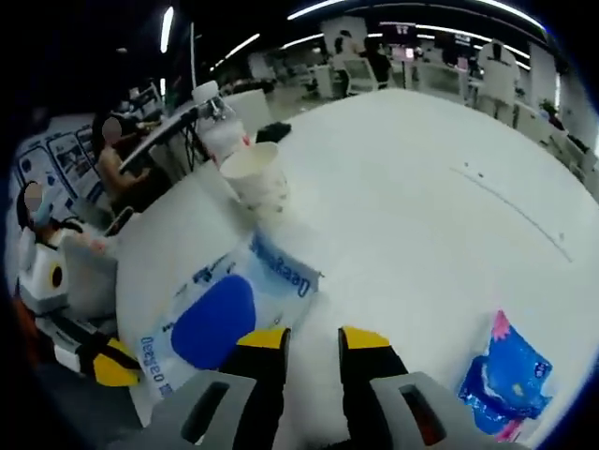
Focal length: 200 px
the surface at (310,335) ↔ the big round white table at (421,187) distance	225 millimeters
camera range gap the surface at (351,111) over the big round white table at (421,187)	247 millimeters
line length the surface at (351,111) to the surface at (417,107)	229 millimeters
